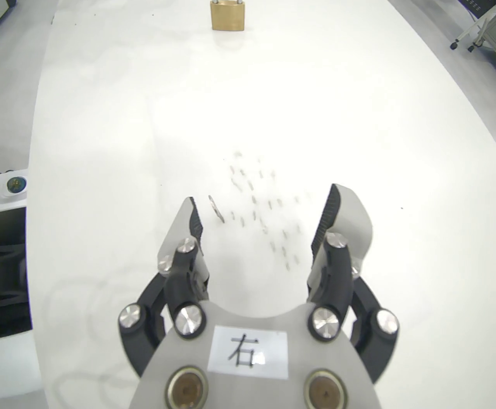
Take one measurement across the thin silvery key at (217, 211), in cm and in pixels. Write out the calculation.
Physical span ≈ 2.9 cm
Opposite edges: (208, 195), (223, 223)
Span in pixels = √((223 − 208)² + (223 − 195)²) = 32 px
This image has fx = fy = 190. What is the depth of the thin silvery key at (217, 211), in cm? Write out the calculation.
Depth = focal length × physical span ÷ span in pixels = 190 × 2.9 ÷ 32 = 17.2 cm
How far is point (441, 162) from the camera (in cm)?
20.9
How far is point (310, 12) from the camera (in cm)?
27.5
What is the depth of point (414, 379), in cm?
13.8
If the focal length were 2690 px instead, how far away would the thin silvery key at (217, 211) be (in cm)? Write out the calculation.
Depth = focal length × physical span ÷ span in pixels = 2690 × 2.9 ÷ 32 = 243.8 cm
